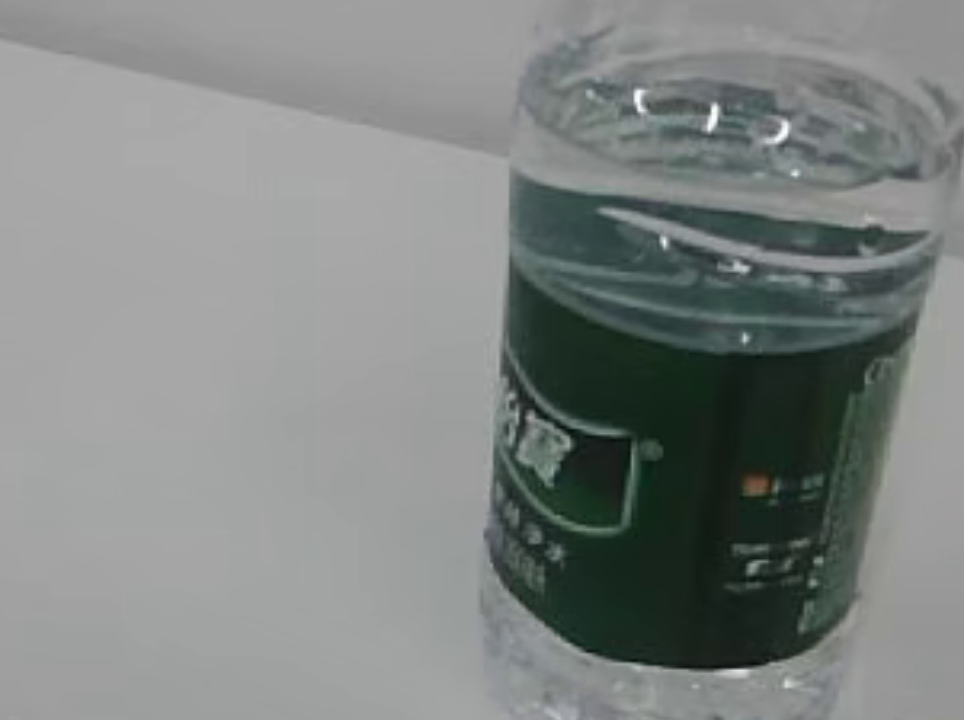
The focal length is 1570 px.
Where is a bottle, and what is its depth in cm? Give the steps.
Pixel: (747, 75)
Edge pixels: (511, 255), (926, 285)
Apparent span = √((926 - 511)² + (285 - 255)²) = 416 px
Actual span ≈ 5.6 cm
Depth = focal length · actual span / apparent span = 1570 · 5.6 / 416 = 21.1 cm
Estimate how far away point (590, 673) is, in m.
0.24
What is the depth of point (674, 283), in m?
0.20
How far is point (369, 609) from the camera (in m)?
0.28
